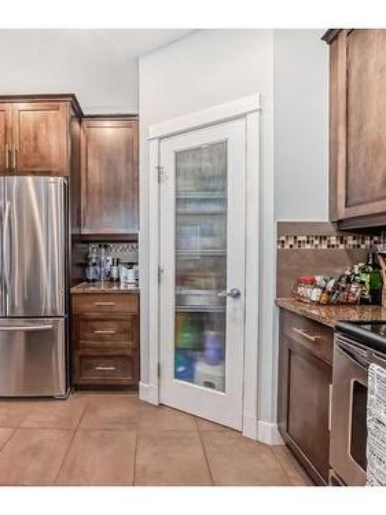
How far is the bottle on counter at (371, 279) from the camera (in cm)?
206.8
